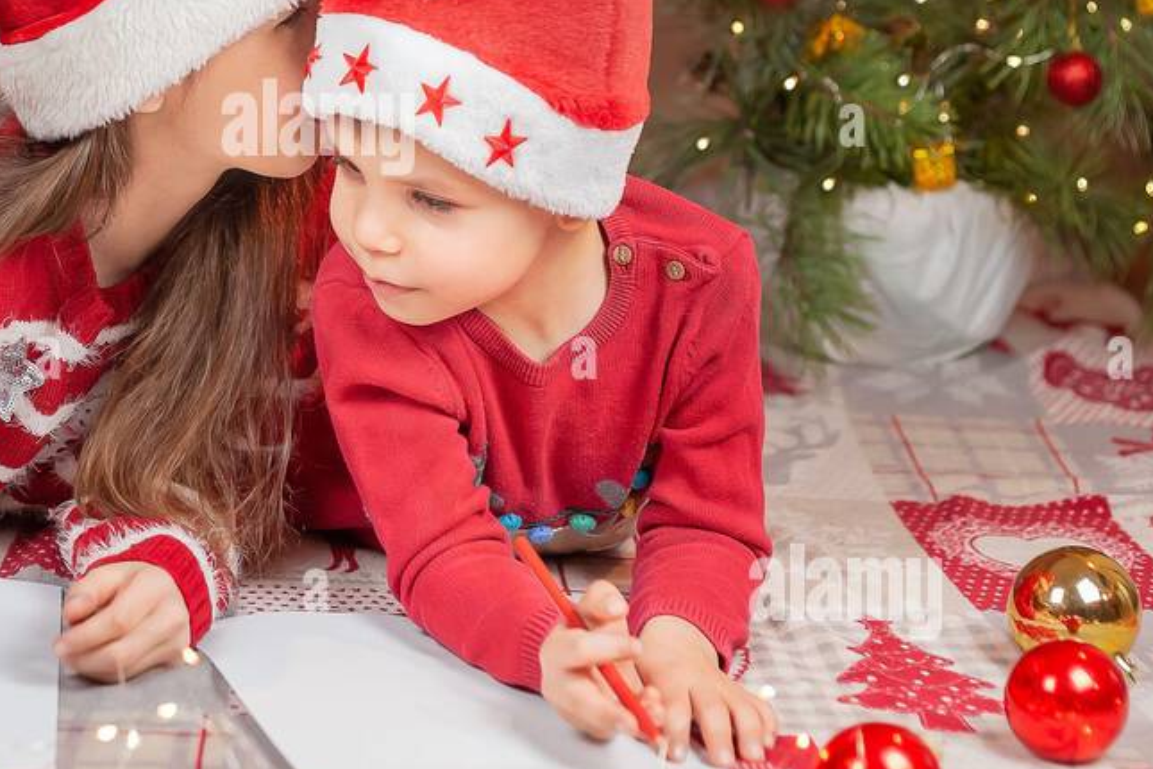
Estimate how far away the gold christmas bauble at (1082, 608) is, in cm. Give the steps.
Endpoints: (1006, 607), (1142, 607)
True span ≈ 9.4 cm
Span in pixels = 1142 - 1006 = 136 px
Focal length ≈ 2130 px
Distance = focal length × true span / span in pixels = 2130 × 9.4 / 136 = 147.2 cm
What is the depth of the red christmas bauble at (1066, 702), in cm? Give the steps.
Endpoints: (1002, 702), (1130, 702)
True span ≈ 7.8 cm
Span in pixels = 1130 - 1002 = 128 px
Distance = focal length × true span / span in pixels = 2130 × 7.8 / 128 = 129.8 cm
